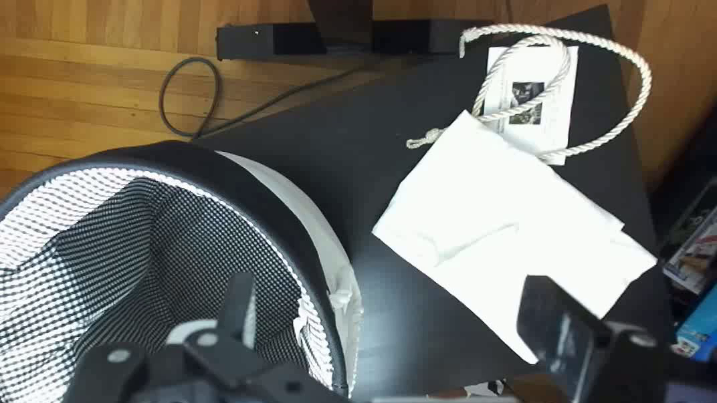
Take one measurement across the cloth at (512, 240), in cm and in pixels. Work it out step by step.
True span ≈ 38.7 cm
Endpoints: (418, 162), (603, 316)
Span in the image = √((603 − 418)² + (316 − 162)²) = 241 px
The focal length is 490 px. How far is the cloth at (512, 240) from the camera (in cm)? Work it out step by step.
Depth = focal length × true span / span in the image = 490 × 38.7 / 241 = 78.7 cm
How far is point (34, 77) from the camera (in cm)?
140.6
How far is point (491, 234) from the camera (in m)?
0.789
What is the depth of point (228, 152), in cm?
86.3
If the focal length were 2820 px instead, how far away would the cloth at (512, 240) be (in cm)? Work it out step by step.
Depth = focal length × true span / span in the image = 2820 × 38.7 / 241 = 452.8 cm
